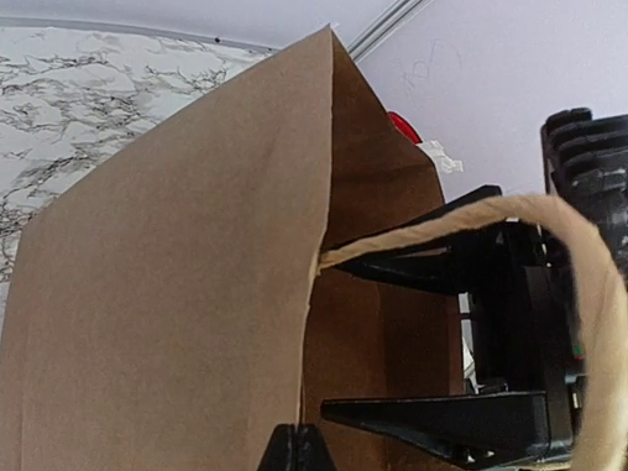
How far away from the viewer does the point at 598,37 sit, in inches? Around 22.4 inches.
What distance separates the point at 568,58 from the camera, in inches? Around 24.4 inches.
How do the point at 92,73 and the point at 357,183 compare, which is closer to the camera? The point at 357,183.
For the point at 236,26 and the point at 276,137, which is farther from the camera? The point at 236,26.
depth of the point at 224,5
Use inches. Around 24.7 inches.
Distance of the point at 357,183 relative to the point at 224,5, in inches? Around 22.3 inches.
